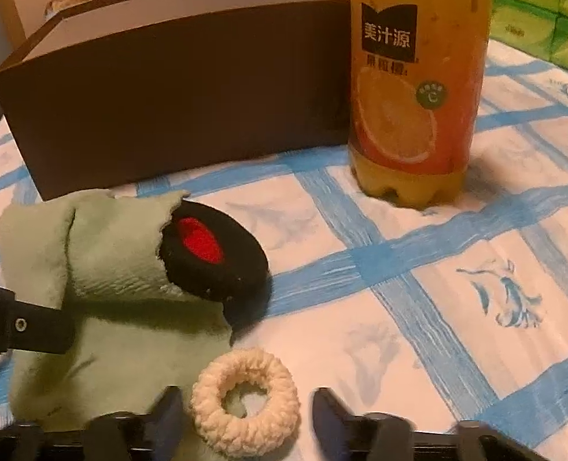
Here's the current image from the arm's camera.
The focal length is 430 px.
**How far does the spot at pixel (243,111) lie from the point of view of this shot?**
304 mm.

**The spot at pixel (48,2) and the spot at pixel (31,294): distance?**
1738 mm.

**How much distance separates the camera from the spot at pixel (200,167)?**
327 mm.

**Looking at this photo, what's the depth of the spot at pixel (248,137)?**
320 mm.

